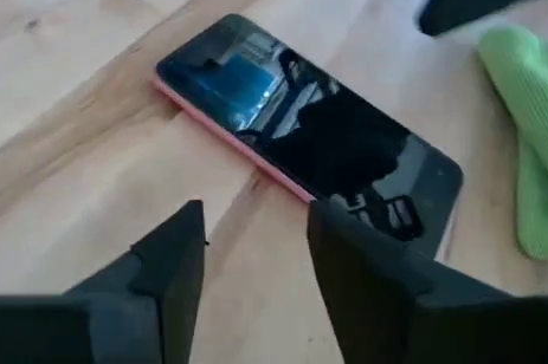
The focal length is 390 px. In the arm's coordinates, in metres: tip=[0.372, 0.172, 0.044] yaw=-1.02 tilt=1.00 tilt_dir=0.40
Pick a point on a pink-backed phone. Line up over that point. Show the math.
Pink-backed phone: at (166, 90)
Going straight down, the gripper lands at: (229, 271)
Offset right in the image: about -0.031 m
Offset up in the image: about 0.075 m
Image right, in the arm's axes = (cos(yaw), sin(yaw)) = (cos(-1.02), sin(-1.02)) = (0.523, -0.852)
Image up, in the arm's axes = (-sin(yaw), cos(yaw)) = (0.852, 0.523)
Move = offset right * image right + offset up * image up = -0.031 * (0.523, -0.852) + 0.075 * (0.852, 0.523) = (0.048, 0.066) m
Goal = tip + move = (0.372, 0.172) + (0.048, 0.066) = (0.420, 0.238) m
Length of the move = sqrt(0.048^2 + 0.066^2) = 0.082 m
Lined up before the move (within 0.02 m)? 0.082 >= 0.02, so no
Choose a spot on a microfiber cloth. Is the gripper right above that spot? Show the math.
Microfiber cloth: at (545, 73)
Going straight down, the gripper lands at: (229, 271)
Offset right in the image: about 0.180 m
Offset up in the image: about 0.118 m
Image right, in the arm's axes = (cos(yaw), sin(yaw)) = (cos(-1.02), sin(-1.02)) = (0.523, -0.852)
Image up, in the arm's axes = (-sin(yaw), cos(yaw)) = (0.852, 0.523)
Move = offset right * image right + offset up * image up = 0.180 * (0.523, -0.852) + 0.118 * (0.852, 0.523) = (0.195, -0.092) m
Goal = tip + move = (0.372, 0.172) + (0.195, -0.092) = (0.567, 0.080) m
Length of the move = sqrt(0.195^2 + (-0.092)^2) = 0.216 m
Lined up (within 0.02 m)? 0.216 >= 0.02, so no
